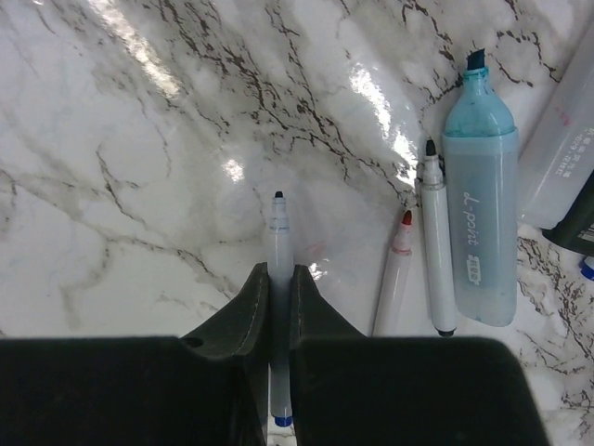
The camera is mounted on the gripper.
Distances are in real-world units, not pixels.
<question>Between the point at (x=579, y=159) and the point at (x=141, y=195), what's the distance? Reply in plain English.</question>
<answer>Best guess: 15.9 cm.</answer>
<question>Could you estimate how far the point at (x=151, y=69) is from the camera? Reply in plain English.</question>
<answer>I'd estimate 12.4 cm.</answer>
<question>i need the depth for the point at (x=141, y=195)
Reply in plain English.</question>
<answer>14.3 cm, roughly.</answer>
